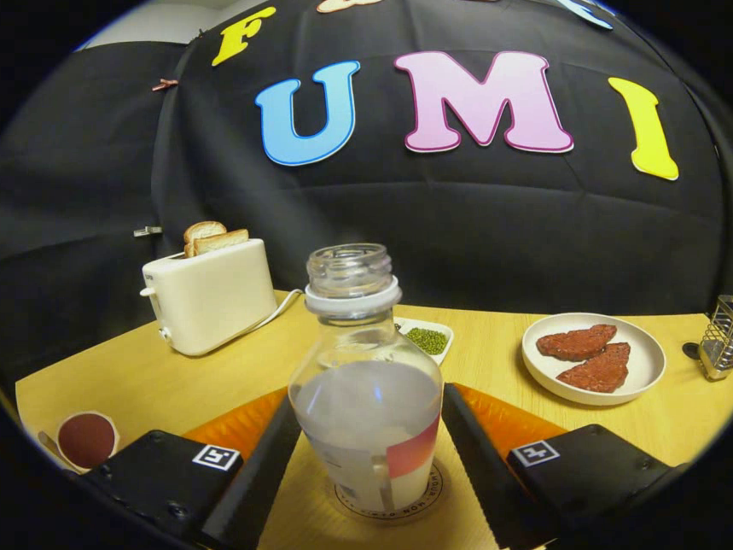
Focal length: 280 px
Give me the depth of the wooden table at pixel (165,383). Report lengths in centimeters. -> approximately 27.2 centimetres
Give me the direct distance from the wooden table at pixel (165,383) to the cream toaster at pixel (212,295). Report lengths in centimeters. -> approximately 16.6 centimetres
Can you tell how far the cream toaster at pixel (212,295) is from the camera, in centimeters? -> approximately 36.4 centimetres
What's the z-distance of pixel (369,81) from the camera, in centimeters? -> approximately 48.2 centimetres
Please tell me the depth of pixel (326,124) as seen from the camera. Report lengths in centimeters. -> approximately 54.9 centimetres
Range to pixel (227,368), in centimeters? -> approximately 32.1 centimetres
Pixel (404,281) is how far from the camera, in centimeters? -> approximately 58.6 centimetres
